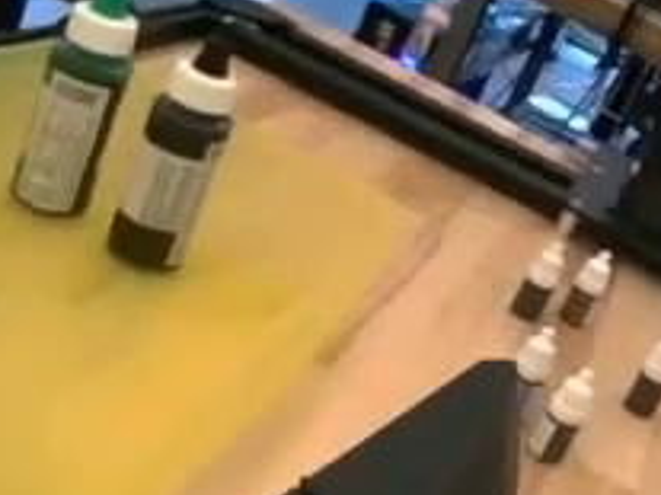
At what distance from the camera does pixel x=429, y=304 appear (cm)? -> ~58.1 centimetres
At what distance from the camera does pixel x=193, y=14 appear (cm)? -> ~81.0 centimetres
At what distance from the camera does pixel x=247, y=388 appear (cm)? -> ~45.6 centimetres
